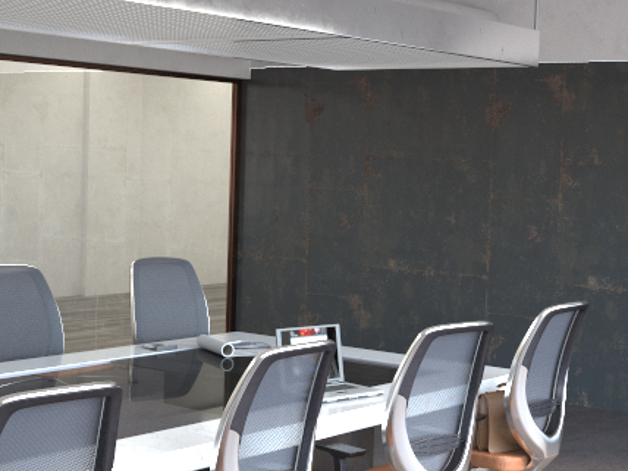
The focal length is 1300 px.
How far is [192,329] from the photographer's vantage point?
753cm

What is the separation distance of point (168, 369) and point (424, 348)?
1.76 m

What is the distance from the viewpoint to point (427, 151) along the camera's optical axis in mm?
10337

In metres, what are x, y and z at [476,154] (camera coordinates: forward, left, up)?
(10.06, -1.26, 0.63)

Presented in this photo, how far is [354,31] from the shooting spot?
562 cm

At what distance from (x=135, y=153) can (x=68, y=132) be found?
0.72 metres

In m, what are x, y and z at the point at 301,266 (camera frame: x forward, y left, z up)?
(11.18, 0.10, -0.26)

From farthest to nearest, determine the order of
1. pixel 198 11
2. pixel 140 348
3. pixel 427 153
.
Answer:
1. pixel 427 153
2. pixel 140 348
3. pixel 198 11

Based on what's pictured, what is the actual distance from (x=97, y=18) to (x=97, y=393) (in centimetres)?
243

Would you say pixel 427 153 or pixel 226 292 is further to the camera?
pixel 226 292

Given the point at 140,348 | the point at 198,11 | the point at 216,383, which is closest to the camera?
the point at 198,11

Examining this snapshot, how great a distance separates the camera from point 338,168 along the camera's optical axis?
1091cm

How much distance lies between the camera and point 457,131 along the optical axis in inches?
400

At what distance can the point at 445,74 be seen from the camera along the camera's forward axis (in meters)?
10.2

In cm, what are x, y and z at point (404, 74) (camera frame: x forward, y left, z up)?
(1046, -73, 130)

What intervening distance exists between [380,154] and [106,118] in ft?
7.26

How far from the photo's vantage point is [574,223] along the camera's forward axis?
9.54 metres

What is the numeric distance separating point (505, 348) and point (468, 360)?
16.0 ft

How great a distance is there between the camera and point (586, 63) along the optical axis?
9451 millimetres

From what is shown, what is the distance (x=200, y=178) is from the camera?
1124cm

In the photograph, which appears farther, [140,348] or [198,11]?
[140,348]

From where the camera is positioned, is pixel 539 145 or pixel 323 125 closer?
pixel 539 145

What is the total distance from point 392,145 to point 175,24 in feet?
16.9
